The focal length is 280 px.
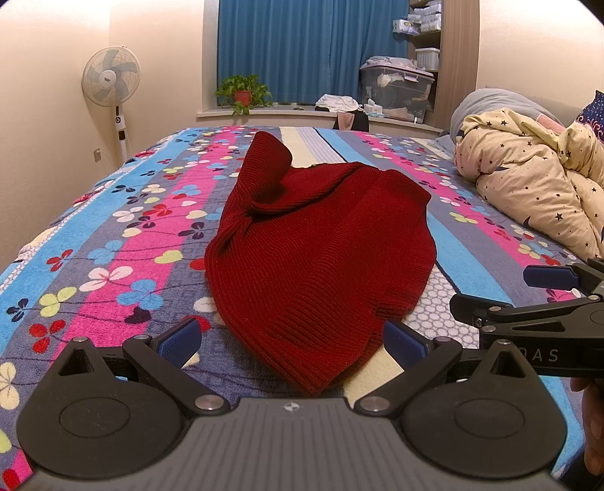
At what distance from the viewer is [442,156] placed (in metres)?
1.273

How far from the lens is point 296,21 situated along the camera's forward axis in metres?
1.946

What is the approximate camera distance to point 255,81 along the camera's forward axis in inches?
77.00

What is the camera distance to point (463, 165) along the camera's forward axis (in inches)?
32.70

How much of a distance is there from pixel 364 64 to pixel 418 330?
2745mm

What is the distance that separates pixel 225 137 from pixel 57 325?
3.746ft

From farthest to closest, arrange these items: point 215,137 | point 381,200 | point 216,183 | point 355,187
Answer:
point 215,137
point 216,183
point 355,187
point 381,200

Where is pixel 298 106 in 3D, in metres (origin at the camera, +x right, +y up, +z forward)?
(0.040, 1.295, 2.251)

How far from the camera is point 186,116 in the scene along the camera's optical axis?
1.826 metres

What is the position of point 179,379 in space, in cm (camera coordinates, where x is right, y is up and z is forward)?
(-3.2, -3.5, 6.8)

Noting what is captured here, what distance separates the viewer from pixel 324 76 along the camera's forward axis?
2.264 m

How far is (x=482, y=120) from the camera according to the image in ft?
2.318

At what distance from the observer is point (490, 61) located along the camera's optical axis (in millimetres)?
1496

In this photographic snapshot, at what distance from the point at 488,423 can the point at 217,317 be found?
29.8 cm

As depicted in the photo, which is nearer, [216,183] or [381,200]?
[381,200]

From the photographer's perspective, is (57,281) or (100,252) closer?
(57,281)

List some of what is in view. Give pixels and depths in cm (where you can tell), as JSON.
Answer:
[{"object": "standing fan", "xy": [111, 77], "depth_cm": 128.4}, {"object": "flower-striped bedspread", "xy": [113, 242], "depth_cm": 43.2}, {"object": "potted plant", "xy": [244, 93], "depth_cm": 193.4}, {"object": "dark red knitted sweater", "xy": [321, 249]}, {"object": "star-printed quilt", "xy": [529, 189], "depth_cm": 58.9}]

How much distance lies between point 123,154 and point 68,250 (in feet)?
5.722
